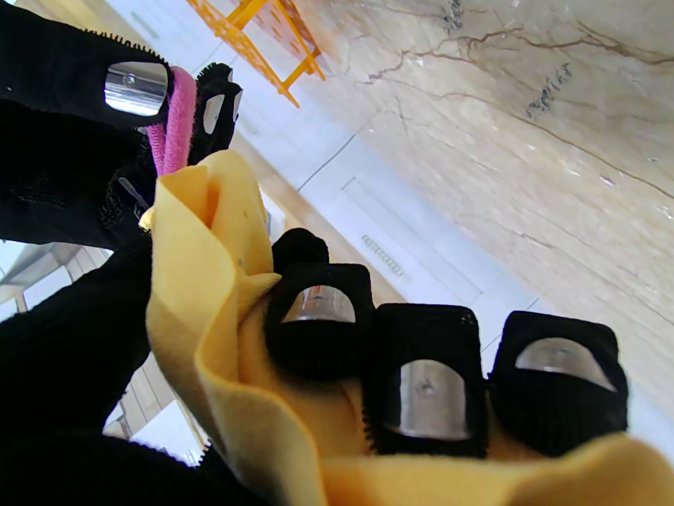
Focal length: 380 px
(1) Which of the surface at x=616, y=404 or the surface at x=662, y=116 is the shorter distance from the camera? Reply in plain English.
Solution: The surface at x=616, y=404 is nearer.
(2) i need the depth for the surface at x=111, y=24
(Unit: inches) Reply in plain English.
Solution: Its depth is about 31.9 inches.
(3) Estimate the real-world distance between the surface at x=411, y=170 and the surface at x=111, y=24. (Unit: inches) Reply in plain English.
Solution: 29.8 inches
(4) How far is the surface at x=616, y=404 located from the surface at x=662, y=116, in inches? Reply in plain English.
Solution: They're about 4.5 inches apart.
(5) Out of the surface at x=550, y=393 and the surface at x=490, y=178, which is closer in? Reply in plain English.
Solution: Pretty sure it's the surface at x=550, y=393.
